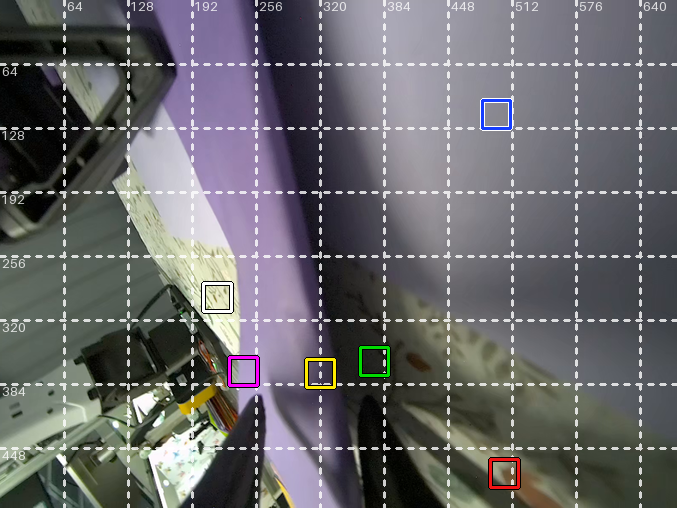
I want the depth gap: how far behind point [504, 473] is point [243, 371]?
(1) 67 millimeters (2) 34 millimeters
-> 1
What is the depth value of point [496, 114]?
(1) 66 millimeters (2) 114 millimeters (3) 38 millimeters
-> 3
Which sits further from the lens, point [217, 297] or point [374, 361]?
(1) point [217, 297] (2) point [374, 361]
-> 1
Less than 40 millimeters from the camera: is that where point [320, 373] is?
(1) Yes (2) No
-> 2
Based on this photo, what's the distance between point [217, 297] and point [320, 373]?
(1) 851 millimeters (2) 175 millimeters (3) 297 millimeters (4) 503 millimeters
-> 2
